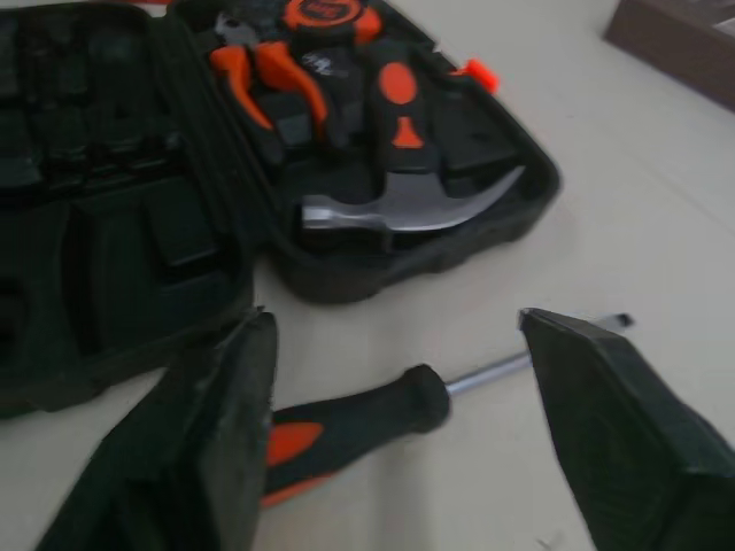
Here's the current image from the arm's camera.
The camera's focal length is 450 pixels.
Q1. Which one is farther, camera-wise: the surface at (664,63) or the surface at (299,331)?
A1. From the camera's viewpoint, the farther of the surface at (664,63) and the surface at (299,331) is the surface at (664,63).

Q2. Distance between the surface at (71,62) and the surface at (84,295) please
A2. From the surface at (71,62) to the surface at (84,295) it is 6.5 in.

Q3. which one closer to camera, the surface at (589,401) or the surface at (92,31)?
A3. Out of the surface at (589,401) and the surface at (92,31), closest to the camera is the surface at (589,401).

